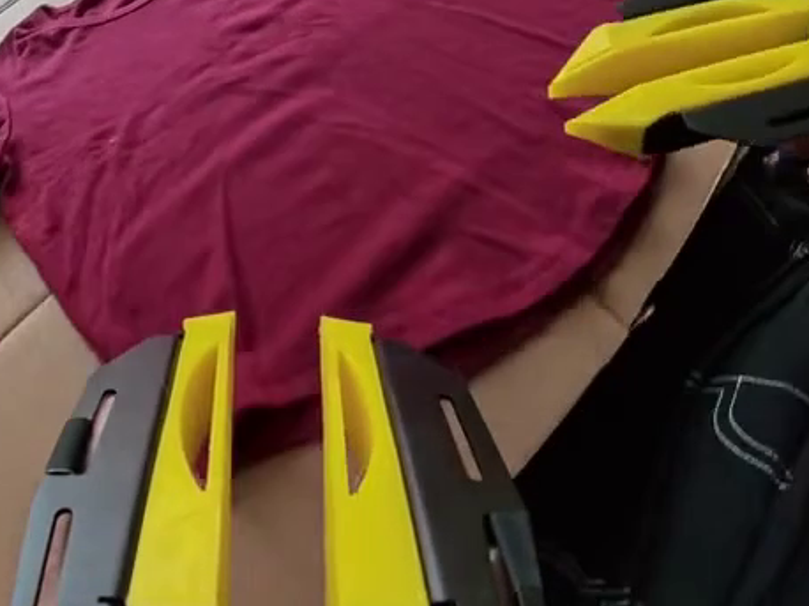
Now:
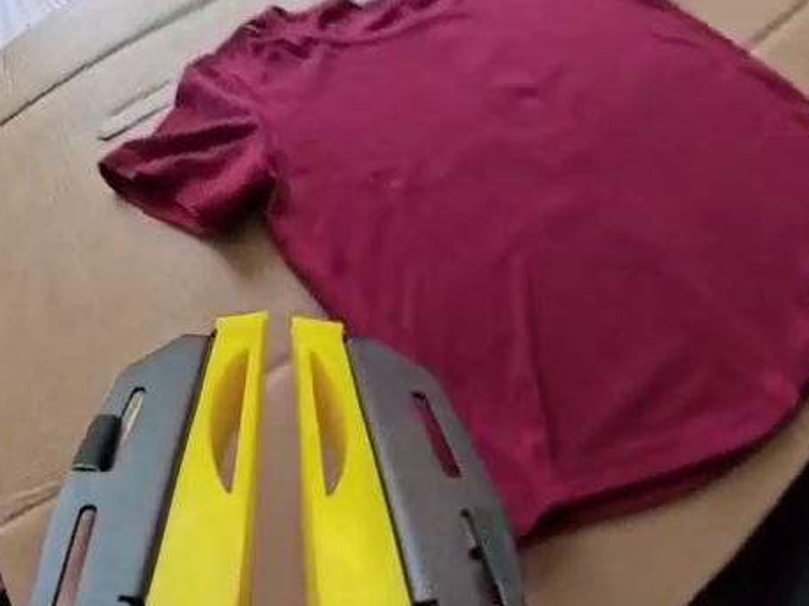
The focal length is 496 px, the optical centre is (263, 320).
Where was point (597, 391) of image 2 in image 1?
[306, 301]
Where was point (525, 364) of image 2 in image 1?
[223, 287]
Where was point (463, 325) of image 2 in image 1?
[161, 261]
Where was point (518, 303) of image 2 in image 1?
[217, 227]
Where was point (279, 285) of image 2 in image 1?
[12, 261]
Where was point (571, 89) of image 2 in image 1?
[303, 11]
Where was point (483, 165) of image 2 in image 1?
[197, 104]
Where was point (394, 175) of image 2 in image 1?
[114, 134]
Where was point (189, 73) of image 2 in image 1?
out of view
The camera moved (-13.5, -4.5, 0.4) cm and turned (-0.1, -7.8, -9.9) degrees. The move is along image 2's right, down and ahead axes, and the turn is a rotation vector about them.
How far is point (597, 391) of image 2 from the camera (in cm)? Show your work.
In image 1: (306, 301)
Lens distortion: too large to triangulate
Depth ≈ 24.9 cm
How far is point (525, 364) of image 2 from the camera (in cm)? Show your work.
In image 1: (223, 287)
Lens distortion: too large to triangulate
Depth ≈ 26.7 cm
